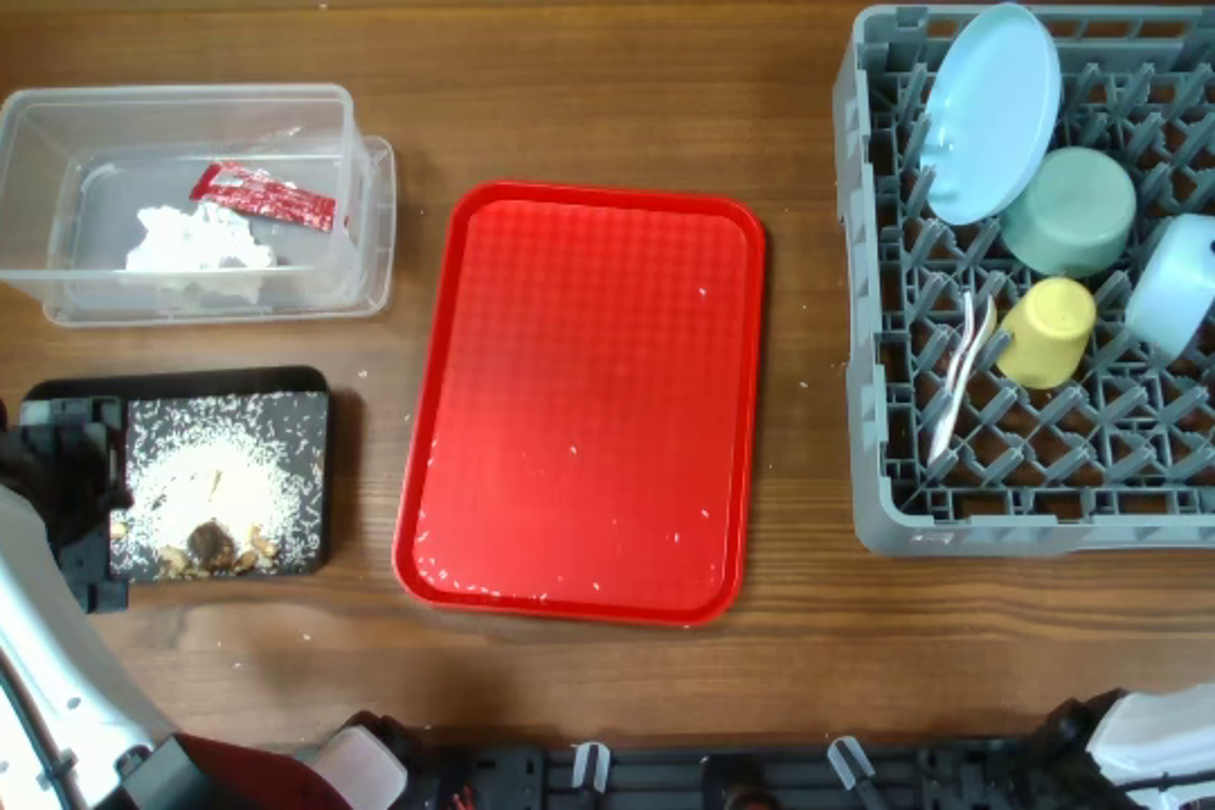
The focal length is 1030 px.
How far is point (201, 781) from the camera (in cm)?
38.9
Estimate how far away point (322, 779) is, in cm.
48.8
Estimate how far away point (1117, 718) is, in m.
0.671
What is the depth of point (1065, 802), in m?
0.738
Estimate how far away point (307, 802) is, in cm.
44.7
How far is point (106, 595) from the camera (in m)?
0.667
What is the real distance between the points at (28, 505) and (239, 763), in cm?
19.4
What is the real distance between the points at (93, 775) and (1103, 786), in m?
0.588
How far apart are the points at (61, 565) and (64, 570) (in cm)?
0.3
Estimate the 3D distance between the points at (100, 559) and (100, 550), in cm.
0.6
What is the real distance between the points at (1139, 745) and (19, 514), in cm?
62.7
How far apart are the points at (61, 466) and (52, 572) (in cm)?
15.8
